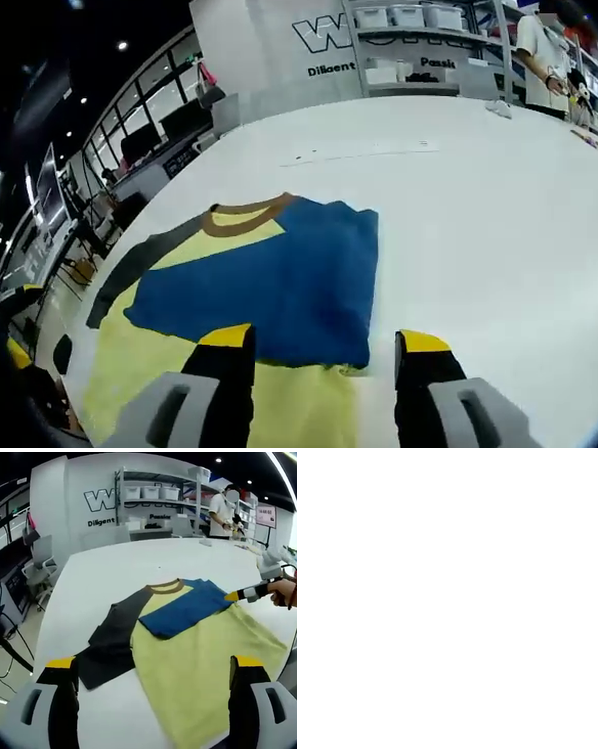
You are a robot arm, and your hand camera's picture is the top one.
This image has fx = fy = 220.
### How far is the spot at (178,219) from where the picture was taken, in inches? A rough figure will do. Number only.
14

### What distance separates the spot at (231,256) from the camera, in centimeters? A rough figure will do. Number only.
23

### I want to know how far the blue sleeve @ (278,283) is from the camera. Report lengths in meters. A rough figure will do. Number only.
0.18

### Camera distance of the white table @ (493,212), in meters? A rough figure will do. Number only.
0.16

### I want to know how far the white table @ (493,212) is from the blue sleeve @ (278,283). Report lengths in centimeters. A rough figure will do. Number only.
23

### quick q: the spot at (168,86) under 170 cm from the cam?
Nope.

